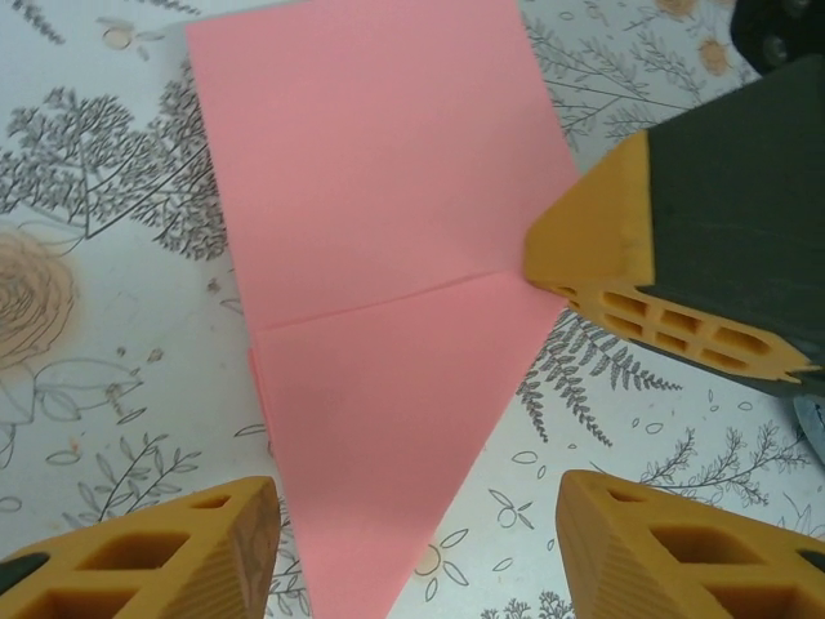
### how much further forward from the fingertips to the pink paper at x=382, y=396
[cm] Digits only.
4.2

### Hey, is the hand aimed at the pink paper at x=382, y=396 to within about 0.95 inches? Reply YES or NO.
YES

